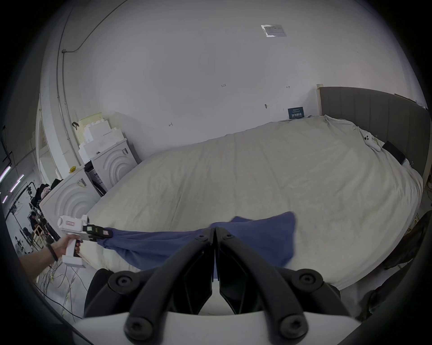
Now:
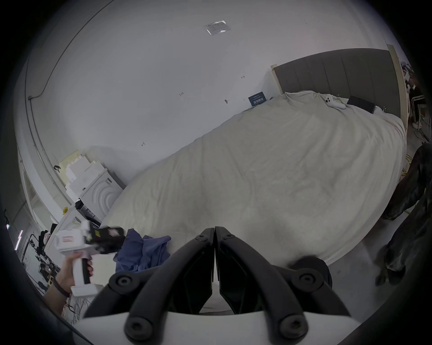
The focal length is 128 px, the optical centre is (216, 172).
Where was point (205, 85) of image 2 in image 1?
[249, 84]
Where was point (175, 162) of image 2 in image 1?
[202, 153]
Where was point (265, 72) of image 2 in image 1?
[310, 89]
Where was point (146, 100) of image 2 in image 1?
[186, 82]
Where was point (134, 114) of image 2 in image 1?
[169, 92]
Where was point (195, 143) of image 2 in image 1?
[226, 139]
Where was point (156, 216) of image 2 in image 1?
[175, 206]
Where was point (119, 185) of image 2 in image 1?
[135, 158]
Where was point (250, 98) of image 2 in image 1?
[289, 109]
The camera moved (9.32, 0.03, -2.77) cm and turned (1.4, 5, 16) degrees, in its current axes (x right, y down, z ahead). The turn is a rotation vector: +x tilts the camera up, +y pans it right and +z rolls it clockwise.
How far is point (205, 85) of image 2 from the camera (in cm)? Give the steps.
Match in image 1: (249, 84)
Lens distortion: too large to triangulate
Depth by eye ~ 104.0 cm
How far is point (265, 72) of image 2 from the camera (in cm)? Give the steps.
Match in image 1: (310, 89)
Lens distortion: too large to triangulate
Depth by eye ~ 99.3 cm
